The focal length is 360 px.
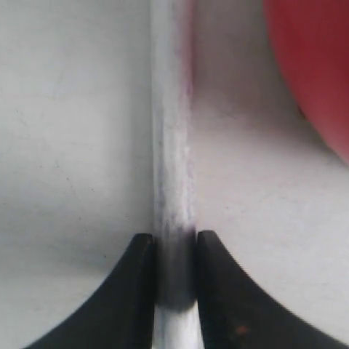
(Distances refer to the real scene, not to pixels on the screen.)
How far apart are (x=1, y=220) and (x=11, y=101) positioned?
4.3 cm

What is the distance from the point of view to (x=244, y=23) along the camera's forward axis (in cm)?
12.0

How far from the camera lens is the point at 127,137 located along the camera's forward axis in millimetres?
126

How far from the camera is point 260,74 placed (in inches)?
4.80

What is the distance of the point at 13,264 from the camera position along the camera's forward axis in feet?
0.44

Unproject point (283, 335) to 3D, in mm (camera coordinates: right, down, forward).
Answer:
(19, 28, 65)

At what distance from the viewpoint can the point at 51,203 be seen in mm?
130

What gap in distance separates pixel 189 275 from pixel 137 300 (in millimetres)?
42

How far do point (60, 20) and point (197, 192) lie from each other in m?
0.08

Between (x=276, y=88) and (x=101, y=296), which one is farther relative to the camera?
(x=276, y=88)

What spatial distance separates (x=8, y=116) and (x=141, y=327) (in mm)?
87

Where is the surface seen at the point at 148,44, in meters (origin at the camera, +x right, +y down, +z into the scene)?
(-0.009, -0.045, 0.122)

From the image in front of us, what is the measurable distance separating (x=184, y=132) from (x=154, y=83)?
0.02m

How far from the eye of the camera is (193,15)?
120mm

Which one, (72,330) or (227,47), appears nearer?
(72,330)

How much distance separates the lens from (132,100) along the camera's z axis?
0.408 ft

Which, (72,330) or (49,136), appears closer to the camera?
(72,330)

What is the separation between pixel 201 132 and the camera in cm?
12.5

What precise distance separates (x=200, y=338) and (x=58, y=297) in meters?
0.05

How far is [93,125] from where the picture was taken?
0.13m

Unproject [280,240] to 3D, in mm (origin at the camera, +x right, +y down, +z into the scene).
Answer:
(37, 23, 128)
